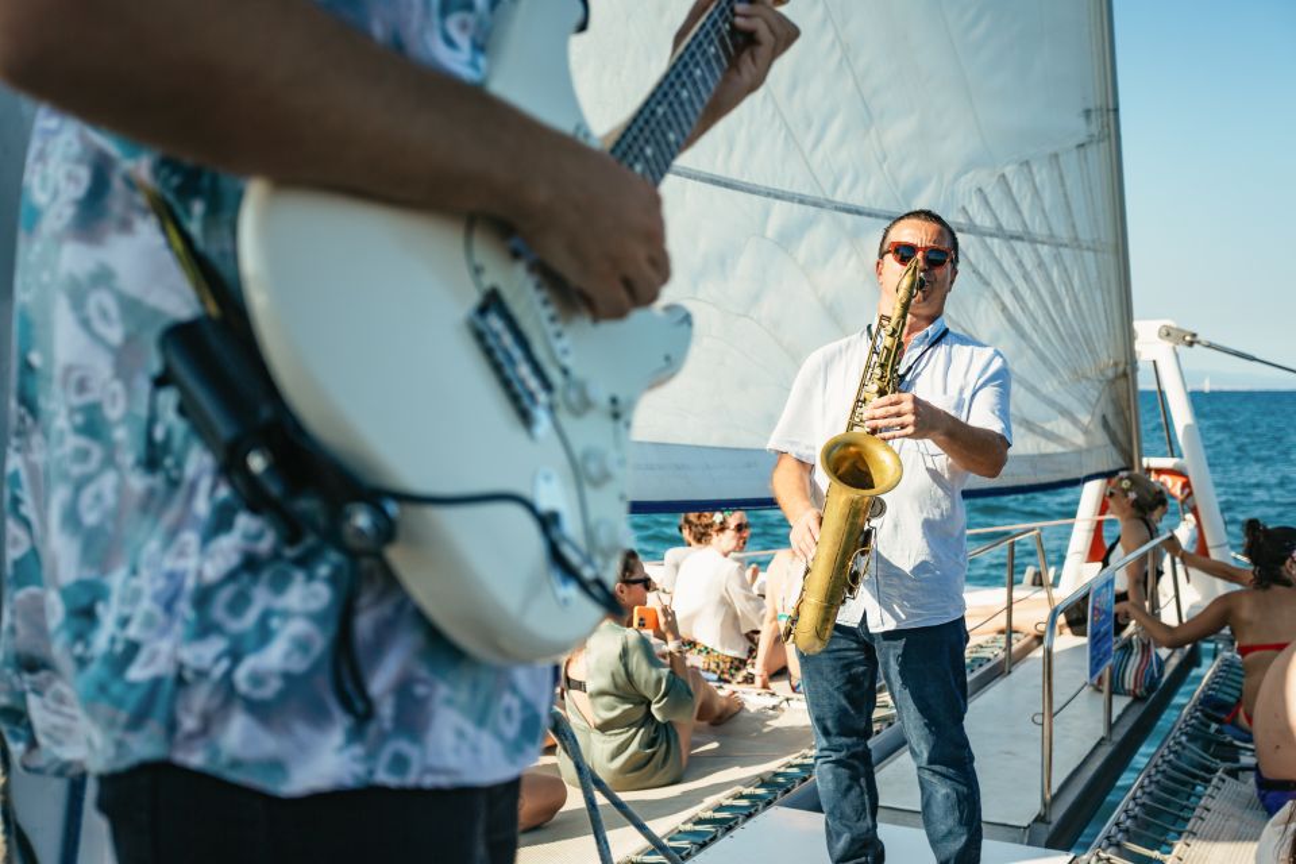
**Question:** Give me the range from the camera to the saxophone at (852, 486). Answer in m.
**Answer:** approximately 3.800 m

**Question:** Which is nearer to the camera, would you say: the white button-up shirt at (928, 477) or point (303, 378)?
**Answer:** point (303, 378)

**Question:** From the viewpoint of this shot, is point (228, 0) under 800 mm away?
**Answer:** no

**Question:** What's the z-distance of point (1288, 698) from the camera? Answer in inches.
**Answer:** approximately 190.3 in

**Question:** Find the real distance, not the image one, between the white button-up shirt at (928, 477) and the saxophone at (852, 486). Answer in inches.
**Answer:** approximately 6.2 in

